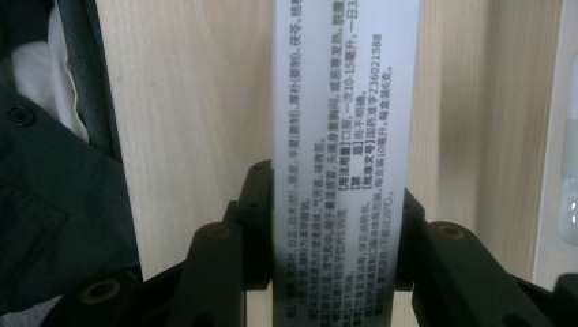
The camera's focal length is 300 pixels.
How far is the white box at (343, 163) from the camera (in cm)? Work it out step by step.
Real size ≈ 3.1 cm
Edge pixels: (271, 162), (406, 164)
Apparent size = √((406 − 271)² + (164 − 162)²) = 135 px
Distance = focal length × real size ÷ apparent size = 300 × 3.1 ÷ 135 = 6.9 cm
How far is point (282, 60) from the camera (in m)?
0.062
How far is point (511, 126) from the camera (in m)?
0.159
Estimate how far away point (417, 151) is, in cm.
16.1
